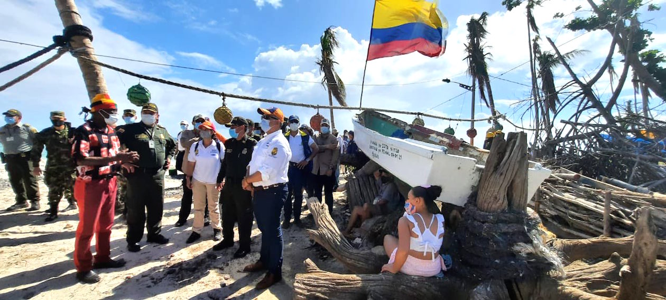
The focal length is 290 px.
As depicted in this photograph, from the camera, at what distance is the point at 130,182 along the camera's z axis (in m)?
3.87

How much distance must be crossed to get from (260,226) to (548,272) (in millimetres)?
2817

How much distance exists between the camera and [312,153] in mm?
5098

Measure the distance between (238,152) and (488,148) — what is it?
6.03 meters

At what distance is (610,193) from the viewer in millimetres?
4078

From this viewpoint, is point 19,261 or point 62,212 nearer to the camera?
point 19,261

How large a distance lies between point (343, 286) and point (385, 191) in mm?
2439

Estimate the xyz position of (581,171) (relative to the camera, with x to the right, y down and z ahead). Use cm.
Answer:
(649, 57, 752)

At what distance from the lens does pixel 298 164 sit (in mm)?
5105

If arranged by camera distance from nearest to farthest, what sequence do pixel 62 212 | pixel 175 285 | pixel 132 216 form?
1. pixel 175 285
2. pixel 132 216
3. pixel 62 212

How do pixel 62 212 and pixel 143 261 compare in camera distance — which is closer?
pixel 143 261

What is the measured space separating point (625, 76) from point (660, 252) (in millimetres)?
10598

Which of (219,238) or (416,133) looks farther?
(416,133)

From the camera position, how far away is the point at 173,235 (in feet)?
15.4

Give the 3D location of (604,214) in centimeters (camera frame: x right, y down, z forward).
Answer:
(387, 92, 409)

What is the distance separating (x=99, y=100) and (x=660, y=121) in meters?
10.7

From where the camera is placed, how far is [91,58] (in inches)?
179

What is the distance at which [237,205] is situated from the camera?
385cm

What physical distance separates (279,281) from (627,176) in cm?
848

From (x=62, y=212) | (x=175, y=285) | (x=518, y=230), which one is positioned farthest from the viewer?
(x=62, y=212)

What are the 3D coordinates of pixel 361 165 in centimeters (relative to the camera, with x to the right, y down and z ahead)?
(71, 39, 713)

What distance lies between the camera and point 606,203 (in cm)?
407

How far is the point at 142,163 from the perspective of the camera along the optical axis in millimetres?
3838
